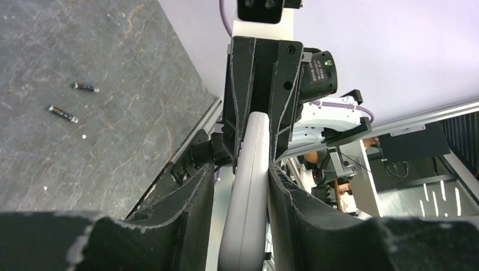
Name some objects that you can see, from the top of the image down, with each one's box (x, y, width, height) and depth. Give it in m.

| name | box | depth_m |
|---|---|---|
| black battery | [71, 82, 28, 11] | 0.401 |
| black battery | [47, 105, 32, 18] | 0.370 |

